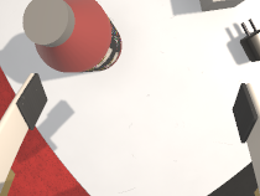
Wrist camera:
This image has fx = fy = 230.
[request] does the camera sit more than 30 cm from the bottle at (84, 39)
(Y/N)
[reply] N
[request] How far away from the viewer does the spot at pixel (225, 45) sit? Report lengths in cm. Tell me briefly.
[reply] 26 cm or so.
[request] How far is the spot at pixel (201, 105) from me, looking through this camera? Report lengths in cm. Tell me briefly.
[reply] About 27 cm.
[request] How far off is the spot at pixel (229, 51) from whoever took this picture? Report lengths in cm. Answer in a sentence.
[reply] The spot at pixel (229, 51) sits about 26 cm away.
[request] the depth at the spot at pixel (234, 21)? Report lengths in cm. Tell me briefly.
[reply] About 26 cm from the camera.
